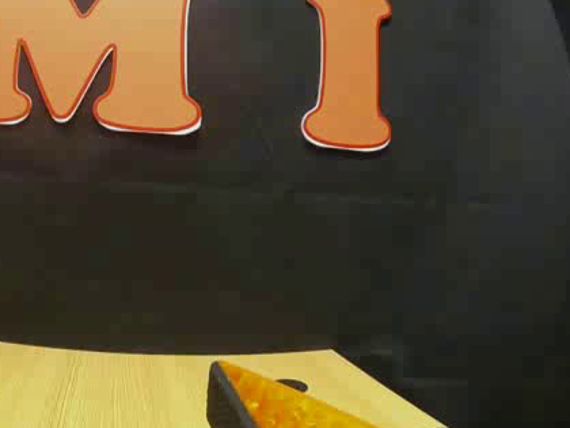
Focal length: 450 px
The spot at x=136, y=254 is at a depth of 22.6 inches.
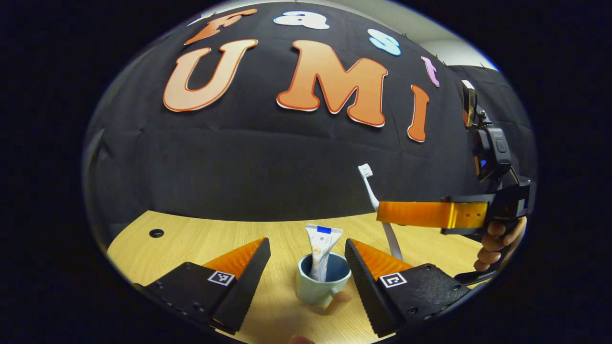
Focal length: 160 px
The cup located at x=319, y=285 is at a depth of 6.1 inches.
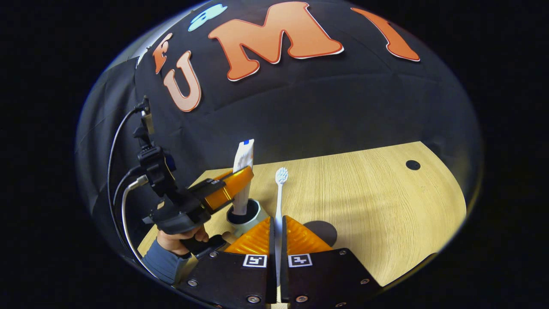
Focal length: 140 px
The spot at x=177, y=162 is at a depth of 25.5 inches.
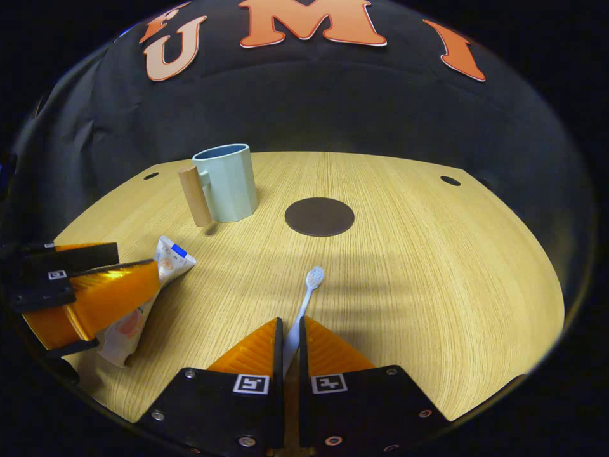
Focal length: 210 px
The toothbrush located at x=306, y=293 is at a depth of 6.6 inches.
